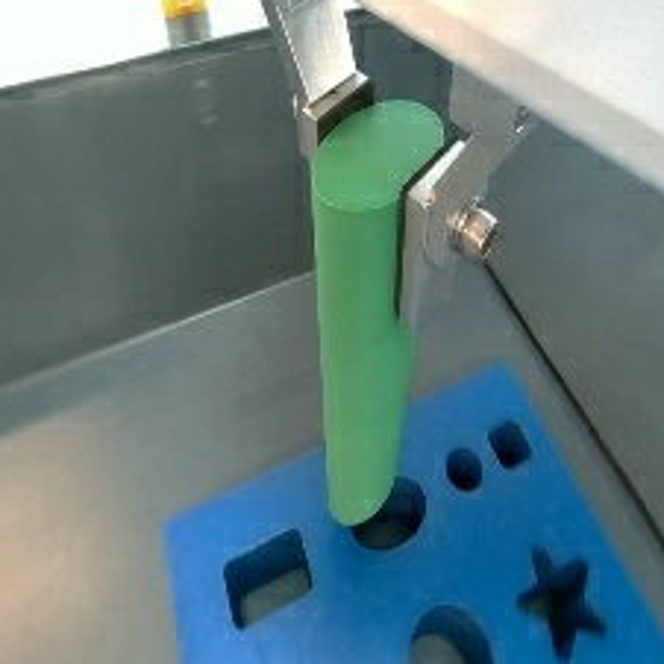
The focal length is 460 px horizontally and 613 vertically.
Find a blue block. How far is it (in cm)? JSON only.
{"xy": [342, 647], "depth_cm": 22.9}
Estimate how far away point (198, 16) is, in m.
0.349
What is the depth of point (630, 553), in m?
0.306
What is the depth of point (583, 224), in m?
0.365
